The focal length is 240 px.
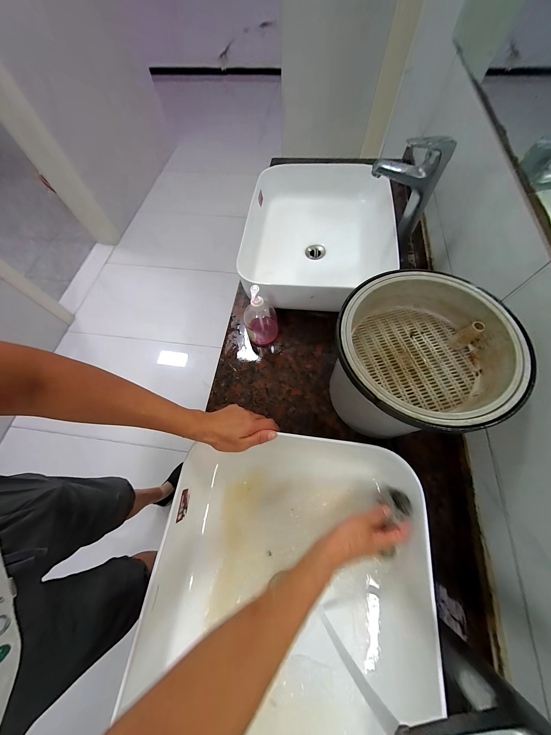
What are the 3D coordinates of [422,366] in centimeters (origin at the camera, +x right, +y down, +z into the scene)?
(24.7, -0.1, 39.8)

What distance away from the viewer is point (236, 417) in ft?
1.31

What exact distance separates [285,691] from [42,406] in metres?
0.53

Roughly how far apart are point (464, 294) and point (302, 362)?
0.35 meters

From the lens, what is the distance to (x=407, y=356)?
40.7cm

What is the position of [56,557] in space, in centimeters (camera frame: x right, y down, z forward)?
(-46.6, 40.5, 50.5)

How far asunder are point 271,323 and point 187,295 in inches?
57.96

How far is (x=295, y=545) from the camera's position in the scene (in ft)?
1.42

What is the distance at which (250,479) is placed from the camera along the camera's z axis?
1.559ft

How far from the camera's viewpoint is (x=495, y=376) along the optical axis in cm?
33.9

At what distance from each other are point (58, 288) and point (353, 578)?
231.9cm

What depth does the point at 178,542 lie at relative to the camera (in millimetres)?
394

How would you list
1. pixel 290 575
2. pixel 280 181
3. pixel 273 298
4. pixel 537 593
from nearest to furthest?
pixel 290 575
pixel 537 593
pixel 273 298
pixel 280 181

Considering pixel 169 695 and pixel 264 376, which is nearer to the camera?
pixel 169 695

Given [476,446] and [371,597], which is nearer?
[371,597]

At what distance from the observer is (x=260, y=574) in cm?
40.4

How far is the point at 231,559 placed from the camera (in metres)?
0.41

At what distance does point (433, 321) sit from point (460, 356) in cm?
7.6

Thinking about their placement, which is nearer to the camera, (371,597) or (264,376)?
(371,597)

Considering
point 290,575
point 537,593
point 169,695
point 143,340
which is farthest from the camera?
point 143,340

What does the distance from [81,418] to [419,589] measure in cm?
54.0

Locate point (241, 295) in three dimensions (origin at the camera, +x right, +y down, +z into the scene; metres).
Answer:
(-0.104, -0.219, 0.718)

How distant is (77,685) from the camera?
45.8 cm
